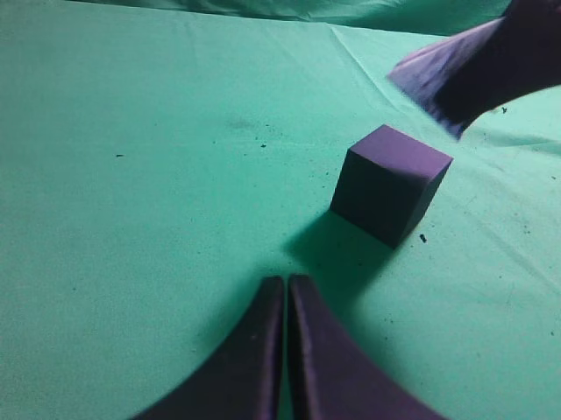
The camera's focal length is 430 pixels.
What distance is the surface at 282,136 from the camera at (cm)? 37 centimetres
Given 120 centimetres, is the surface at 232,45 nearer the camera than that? Yes
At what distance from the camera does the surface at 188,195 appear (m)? 0.29 metres
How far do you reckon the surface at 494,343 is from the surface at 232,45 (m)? 0.42 metres
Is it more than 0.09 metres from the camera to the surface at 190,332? Yes
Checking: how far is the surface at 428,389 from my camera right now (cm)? 21 centimetres
